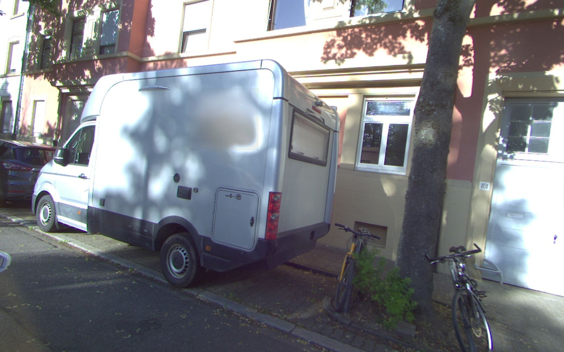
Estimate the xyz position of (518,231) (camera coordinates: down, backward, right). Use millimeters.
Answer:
(916, -5745, 4660)

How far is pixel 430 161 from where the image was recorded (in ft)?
11.5

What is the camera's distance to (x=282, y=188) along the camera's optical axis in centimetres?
321

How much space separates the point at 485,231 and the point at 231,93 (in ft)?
18.0

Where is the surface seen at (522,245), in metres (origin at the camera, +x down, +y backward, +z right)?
(1.16, -5.71, 4.72)

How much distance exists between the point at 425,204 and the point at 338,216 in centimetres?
345

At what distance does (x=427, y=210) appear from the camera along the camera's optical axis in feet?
11.5

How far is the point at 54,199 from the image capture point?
17.7 ft

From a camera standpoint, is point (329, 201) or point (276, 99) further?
point (329, 201)

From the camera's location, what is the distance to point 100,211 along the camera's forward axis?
4540 mm

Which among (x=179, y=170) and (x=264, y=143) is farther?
(x=179, y=170)

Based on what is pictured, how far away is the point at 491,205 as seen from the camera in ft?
18.8

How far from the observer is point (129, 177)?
169 inches

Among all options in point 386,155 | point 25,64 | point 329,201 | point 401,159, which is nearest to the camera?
point 329,201

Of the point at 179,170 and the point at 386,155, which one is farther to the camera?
the point at 386,155

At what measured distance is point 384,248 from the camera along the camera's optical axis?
642cm

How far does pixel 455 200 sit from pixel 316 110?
3.78 meters

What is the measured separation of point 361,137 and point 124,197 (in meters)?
5.17

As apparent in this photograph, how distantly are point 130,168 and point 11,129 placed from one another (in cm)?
1668

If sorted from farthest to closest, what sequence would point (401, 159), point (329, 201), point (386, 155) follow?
point (401, 159)
point (386, 155)
point (329, 201)

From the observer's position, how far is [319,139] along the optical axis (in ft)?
14.2

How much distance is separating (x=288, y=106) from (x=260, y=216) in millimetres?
1200

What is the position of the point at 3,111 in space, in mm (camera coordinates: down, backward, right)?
(-3911, -16281, -15716)
